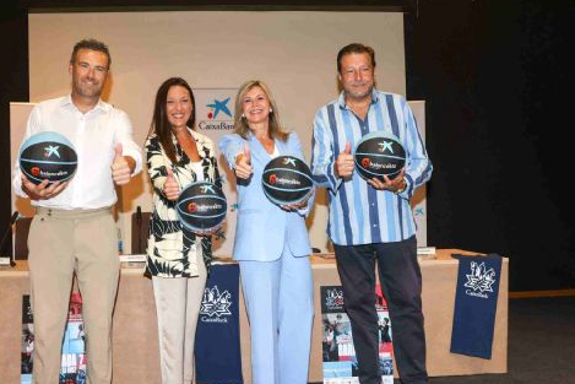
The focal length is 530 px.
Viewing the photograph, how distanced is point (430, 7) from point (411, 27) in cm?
37

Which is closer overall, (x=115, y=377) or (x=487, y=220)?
(x=115, y=377)

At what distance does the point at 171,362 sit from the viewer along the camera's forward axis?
2777mm

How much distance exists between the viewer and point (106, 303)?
2643mm

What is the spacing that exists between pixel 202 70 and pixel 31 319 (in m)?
4.15

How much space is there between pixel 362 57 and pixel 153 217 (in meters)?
1.42

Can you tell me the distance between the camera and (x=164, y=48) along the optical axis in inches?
259

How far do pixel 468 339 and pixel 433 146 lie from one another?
3.83 meters

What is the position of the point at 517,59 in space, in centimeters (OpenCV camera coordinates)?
(308, -177, 731)

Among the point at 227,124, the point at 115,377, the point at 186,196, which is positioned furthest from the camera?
the point at 227,124

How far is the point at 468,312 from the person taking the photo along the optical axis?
3.56 meters

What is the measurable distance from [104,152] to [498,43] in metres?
6.16

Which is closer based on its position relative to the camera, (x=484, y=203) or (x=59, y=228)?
(x=59, y=228)

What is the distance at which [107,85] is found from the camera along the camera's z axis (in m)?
6.41

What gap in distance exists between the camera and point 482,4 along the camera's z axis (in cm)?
722

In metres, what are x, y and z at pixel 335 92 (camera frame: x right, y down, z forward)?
(0.60, -1.24, 6.74)

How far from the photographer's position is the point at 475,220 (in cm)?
705

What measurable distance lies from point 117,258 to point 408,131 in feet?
5.71

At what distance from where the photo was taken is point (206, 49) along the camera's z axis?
21.8 feet

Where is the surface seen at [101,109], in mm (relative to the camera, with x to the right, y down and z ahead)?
(-976, -429, 2752)

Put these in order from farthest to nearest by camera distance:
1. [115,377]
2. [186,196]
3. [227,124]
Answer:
1. [227,124]
2. [115,377]
3. [186,196]

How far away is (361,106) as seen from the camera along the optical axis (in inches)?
120
